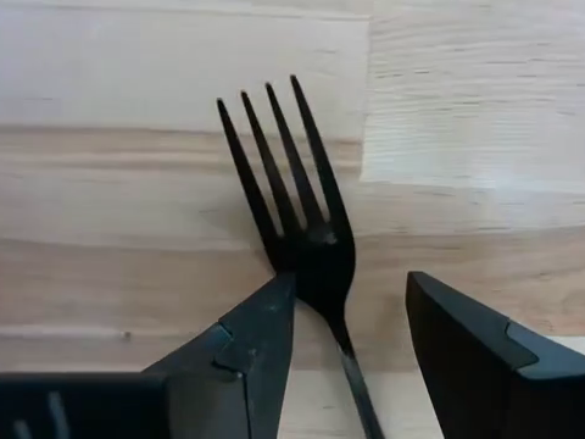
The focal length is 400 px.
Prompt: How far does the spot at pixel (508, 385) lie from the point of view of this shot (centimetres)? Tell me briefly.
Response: 6 cm, roughly.

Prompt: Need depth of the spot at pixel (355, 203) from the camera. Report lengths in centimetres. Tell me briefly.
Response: Approximately 11 cm.

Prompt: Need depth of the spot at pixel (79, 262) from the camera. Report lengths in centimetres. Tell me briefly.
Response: Estimated at 11 cm.

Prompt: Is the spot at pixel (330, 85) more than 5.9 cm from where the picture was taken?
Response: Yes.

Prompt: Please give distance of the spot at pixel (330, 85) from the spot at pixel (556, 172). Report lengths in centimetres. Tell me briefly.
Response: Around 7 cm.

